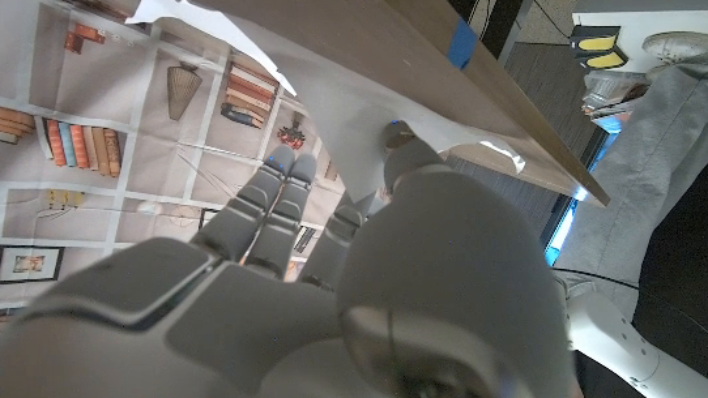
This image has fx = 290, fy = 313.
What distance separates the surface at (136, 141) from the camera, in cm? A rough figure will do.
71
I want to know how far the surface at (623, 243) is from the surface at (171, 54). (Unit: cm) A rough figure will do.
160
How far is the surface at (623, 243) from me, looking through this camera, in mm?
1134
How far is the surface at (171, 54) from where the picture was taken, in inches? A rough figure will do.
27
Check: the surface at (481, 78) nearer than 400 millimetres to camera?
Yep.
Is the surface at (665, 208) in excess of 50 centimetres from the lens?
Yep.
